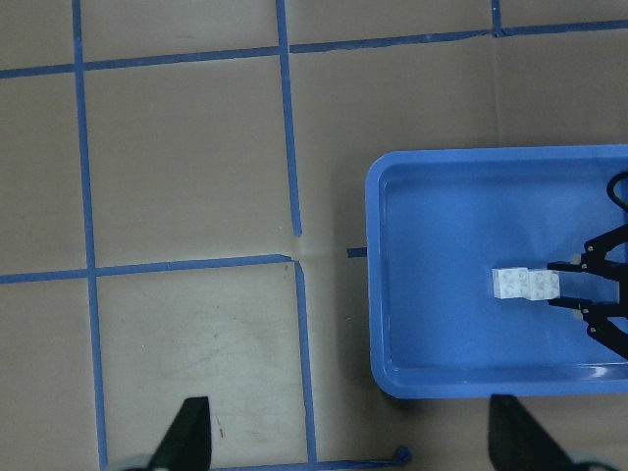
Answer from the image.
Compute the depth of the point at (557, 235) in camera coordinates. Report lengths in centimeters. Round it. roughly 52 cm
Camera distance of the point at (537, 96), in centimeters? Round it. roughly 52 cm
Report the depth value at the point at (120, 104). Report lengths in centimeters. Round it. roughly 53 cm
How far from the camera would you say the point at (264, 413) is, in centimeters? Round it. roughly 52 cm
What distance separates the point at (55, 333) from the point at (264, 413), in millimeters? roughly 260 mm
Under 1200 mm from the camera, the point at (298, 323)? yes
